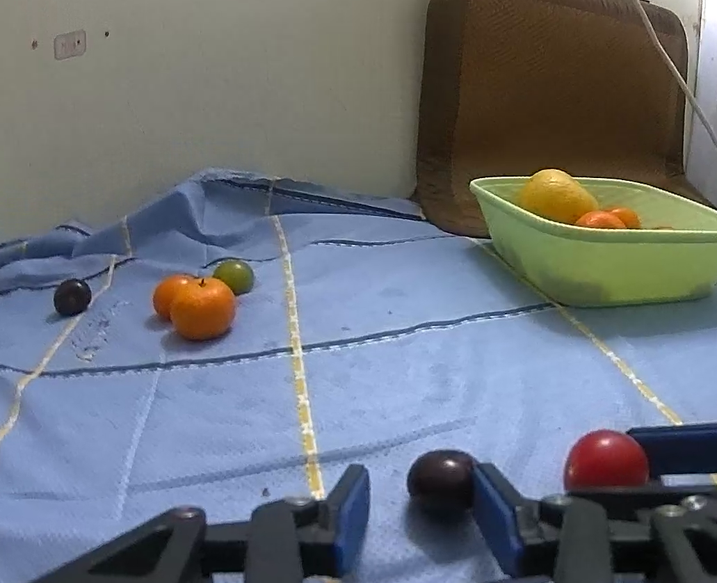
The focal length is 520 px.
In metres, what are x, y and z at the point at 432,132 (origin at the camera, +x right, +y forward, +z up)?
(0.073, 0.522, 0.168)

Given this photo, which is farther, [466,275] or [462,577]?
[466,275]

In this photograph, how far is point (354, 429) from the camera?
0.205 meters

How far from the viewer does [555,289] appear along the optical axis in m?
0.303

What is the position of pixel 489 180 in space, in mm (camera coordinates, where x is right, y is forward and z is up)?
(106, 413, 93)

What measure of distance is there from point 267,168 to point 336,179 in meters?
0.073

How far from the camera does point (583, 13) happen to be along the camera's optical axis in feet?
1.580

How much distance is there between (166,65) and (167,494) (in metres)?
0.417

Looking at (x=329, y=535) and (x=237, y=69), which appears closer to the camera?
(x=329, y=535)

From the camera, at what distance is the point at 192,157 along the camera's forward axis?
1.602ft

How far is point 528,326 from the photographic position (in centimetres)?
27.8

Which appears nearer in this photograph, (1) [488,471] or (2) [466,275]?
(1) [488,471]

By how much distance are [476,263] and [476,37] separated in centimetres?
26.2

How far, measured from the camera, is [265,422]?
8.35 inches

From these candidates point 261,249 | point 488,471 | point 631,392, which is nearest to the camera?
point 488,471

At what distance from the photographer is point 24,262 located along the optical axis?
16.46 inches

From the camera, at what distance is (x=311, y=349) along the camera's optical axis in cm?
26.8

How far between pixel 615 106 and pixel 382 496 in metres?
0.562

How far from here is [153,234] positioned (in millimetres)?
460

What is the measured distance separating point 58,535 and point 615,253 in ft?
0.992

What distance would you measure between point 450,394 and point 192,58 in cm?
41.0

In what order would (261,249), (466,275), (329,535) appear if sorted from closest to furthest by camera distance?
(329,535) → (466,275) → (261,249)

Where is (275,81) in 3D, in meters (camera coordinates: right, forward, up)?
(-0.086, 0.479, 0.208)
